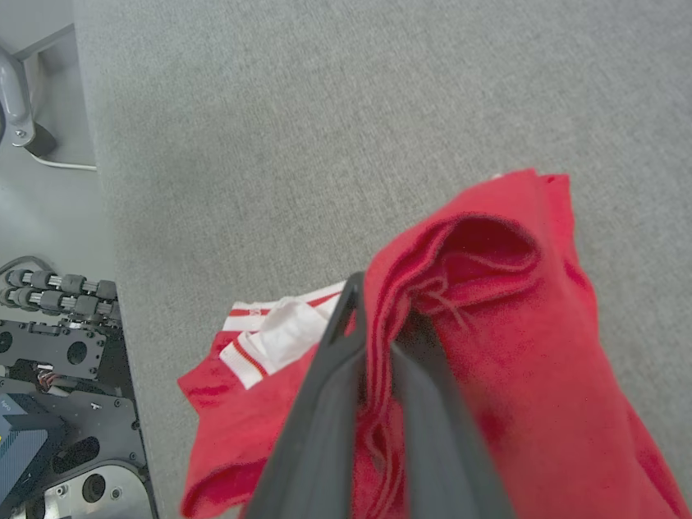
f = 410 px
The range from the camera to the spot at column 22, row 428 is 0.439m.
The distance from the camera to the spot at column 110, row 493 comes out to 0.429m.
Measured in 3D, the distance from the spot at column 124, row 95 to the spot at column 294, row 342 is 0.228m.
